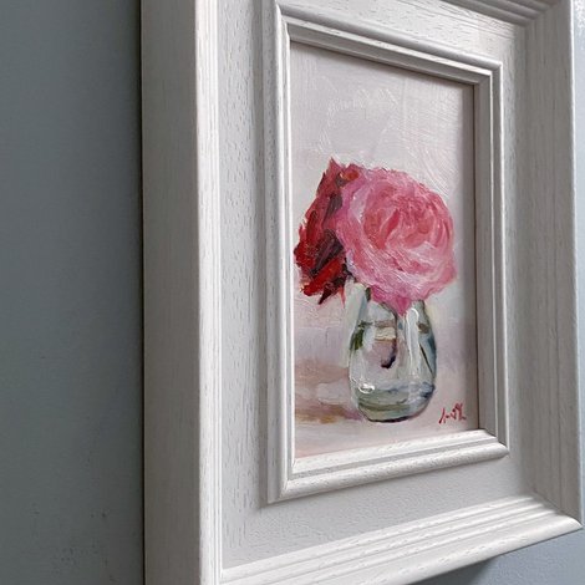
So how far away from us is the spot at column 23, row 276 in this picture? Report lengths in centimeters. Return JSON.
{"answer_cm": 55.4}
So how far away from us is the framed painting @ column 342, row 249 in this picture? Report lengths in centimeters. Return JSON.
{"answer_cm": 63.9}
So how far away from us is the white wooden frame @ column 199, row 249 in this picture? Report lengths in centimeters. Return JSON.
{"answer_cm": 56.2}
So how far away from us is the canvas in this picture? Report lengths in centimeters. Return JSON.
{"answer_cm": 65.7}
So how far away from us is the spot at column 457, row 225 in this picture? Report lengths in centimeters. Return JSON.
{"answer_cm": 69.8}
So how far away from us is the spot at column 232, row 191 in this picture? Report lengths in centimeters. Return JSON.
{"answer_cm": 59.3}
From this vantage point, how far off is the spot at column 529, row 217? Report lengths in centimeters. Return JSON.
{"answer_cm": 73.2}
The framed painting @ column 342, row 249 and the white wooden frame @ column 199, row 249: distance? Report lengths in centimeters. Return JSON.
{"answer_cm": 9.6}
